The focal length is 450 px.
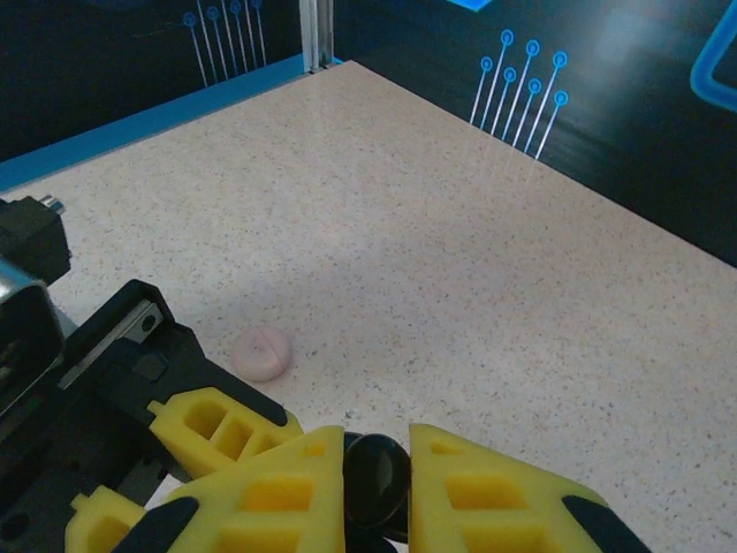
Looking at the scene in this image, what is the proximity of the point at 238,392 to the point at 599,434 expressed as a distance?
1.080 ft

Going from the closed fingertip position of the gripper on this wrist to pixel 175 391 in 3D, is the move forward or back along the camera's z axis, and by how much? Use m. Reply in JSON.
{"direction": "forward", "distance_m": 0.040}

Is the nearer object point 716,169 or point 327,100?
point 716,169

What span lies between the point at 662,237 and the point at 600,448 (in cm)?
28.8

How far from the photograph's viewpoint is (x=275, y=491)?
72 millimetres

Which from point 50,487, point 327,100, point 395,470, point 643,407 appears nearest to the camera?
point 395,470

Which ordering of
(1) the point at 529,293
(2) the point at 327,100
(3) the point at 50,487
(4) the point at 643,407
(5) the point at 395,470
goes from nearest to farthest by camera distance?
(5) the point at 395,470 < (3) the point at 50,487 < (4) the point at 643,407 < (1) the point at 529,293 < (2) the point at 327,100

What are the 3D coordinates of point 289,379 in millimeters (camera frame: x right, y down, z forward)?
(-68, 83, 380)

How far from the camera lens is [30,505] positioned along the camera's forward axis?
0.109 metres

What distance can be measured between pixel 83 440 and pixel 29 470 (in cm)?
1.6

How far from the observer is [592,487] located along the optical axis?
1.099ft

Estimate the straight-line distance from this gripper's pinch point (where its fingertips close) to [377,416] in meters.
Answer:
0.280

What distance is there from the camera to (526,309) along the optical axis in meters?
0.439

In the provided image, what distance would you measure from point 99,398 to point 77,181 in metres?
0.502

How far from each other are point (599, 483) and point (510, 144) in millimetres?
445

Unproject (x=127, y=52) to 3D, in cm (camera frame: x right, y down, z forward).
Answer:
(-32.2, -30.3, 59.1)

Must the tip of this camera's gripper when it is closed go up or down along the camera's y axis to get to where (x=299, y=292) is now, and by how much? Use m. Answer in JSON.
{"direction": "up", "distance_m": 0.024}

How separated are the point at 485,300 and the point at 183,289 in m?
0.294

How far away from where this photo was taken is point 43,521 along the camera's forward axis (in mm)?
108

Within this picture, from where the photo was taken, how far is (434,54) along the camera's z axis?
0.639m

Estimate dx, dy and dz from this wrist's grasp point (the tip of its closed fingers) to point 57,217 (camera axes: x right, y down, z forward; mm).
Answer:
(-72, -49, 8)

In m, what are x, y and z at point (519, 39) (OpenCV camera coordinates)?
(0.181, -0.291, 0.539)

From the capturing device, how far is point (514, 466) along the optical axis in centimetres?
7.1

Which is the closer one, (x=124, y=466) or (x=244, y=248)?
(x=124, y=466)

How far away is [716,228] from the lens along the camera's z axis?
48.7cm

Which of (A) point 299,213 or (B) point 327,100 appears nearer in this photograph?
(A) point 299,213

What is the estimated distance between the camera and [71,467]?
13.2 cm
